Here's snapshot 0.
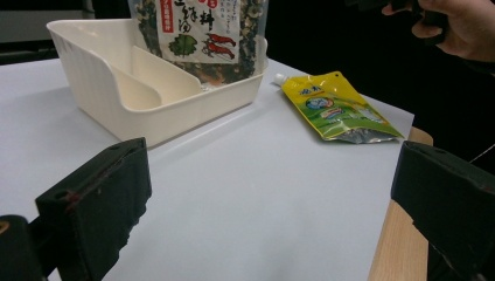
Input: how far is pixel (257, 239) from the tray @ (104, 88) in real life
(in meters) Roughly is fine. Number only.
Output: 0.19
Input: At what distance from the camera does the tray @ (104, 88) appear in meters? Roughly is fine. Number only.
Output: 0.22
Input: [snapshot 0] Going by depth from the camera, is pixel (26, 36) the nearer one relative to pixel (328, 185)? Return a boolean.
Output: False
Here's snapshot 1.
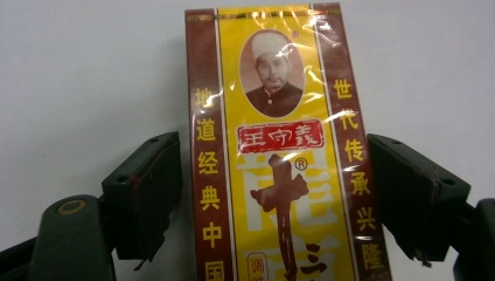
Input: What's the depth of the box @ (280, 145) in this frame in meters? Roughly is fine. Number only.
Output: 0.08
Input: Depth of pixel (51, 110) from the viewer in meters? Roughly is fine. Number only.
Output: 0.11
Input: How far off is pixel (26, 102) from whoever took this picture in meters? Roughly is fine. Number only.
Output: 0.11
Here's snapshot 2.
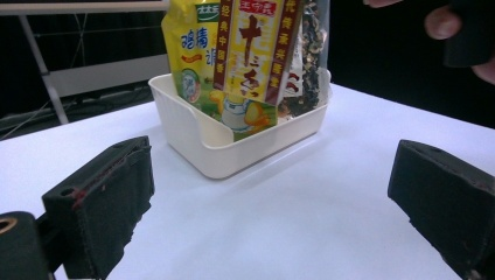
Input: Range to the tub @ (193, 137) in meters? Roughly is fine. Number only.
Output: 0.28
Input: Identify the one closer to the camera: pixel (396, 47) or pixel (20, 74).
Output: pixel (396, 47)
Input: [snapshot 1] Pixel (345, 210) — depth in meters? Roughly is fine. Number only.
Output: 0.08
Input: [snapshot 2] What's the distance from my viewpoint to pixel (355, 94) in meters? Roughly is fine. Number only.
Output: 0.55
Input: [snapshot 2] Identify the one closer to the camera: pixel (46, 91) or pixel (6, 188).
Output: pixel (6, 188)
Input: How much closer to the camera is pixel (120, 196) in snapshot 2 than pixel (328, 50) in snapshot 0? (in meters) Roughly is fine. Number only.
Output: 0.74
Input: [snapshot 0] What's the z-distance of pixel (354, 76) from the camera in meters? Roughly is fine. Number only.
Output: 0.78
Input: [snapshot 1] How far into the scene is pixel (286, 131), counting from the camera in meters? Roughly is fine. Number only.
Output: 0.09
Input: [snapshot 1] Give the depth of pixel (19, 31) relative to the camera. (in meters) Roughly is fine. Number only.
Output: 0.12
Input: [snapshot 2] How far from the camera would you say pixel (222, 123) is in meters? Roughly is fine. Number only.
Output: 0.32
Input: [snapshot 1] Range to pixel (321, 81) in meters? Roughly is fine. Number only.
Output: 0.09
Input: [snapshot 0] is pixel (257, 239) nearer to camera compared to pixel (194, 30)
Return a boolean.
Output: True
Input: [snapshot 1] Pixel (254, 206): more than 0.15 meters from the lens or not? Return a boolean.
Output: False
